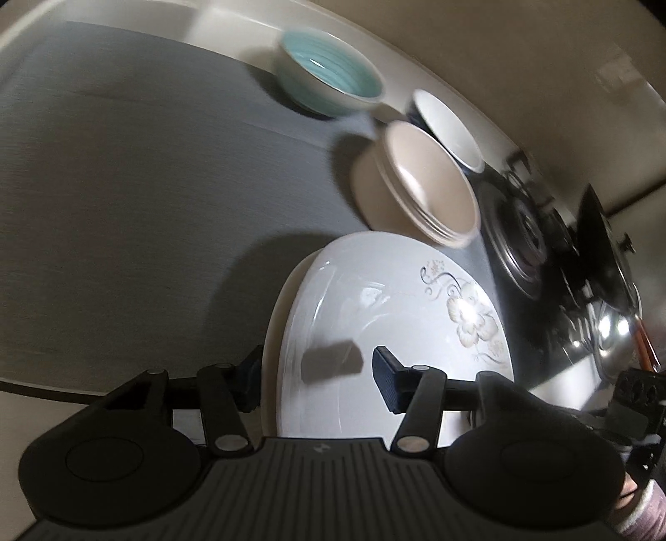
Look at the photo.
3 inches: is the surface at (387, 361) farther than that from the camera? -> yes
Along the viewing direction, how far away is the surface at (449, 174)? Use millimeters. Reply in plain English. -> In camera coordinates, the surface at (449, 174) has a depth of 276 millimeters.
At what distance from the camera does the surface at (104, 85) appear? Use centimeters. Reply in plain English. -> The range from the camera to the surface at (104, 85) is 15.1 centimeters.
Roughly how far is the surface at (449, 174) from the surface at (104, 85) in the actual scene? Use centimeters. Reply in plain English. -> distance from the surface at (449, 174) to the surface at (104, 85) is roughly 31.6 centimeters
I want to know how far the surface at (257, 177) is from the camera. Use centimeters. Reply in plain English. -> The distance from the camera to the surface at (257, 177) is 20.3 centimeters.
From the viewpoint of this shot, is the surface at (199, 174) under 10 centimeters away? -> no
